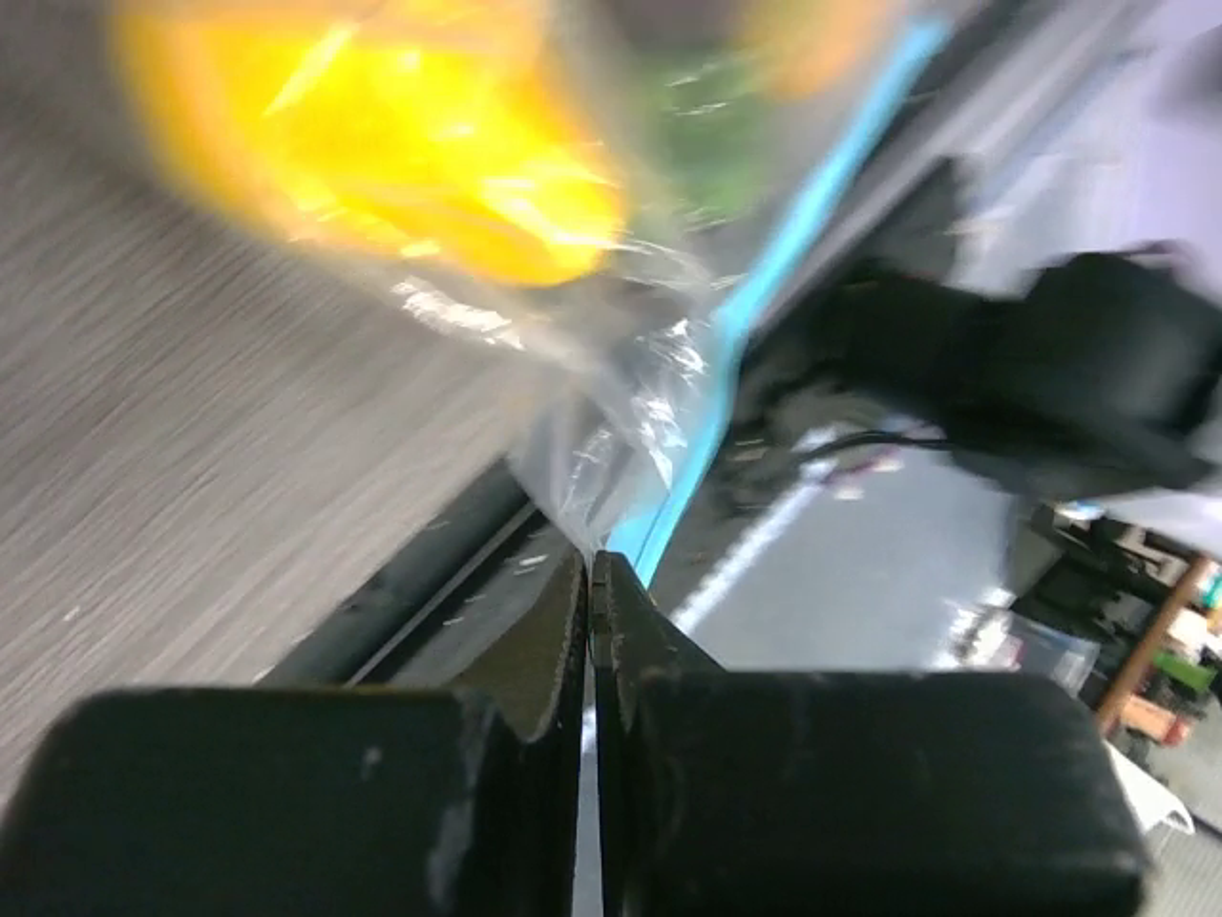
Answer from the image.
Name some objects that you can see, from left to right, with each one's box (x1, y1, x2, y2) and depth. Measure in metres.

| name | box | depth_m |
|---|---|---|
| yellow object | [111, 0, 626, 287] | 0.181 |
| green object | [640, 50, 768, 225] | 0.247 |
| yellow object | [745, 0, 895, 99] | 0.266 |
| orange object | [1121, 695, 1178, 743] | 2.486 |
| green object | [1153, 651, 1216, 693] | 2.510 |

